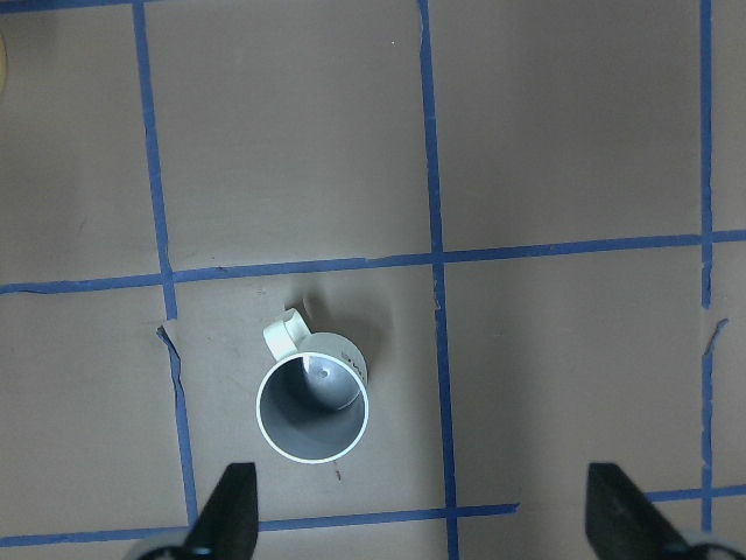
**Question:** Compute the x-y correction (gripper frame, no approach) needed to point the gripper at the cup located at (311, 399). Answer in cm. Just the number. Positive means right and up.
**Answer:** -7.1, -8.2

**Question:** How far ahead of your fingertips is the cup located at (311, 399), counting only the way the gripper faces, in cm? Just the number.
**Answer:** 31.7

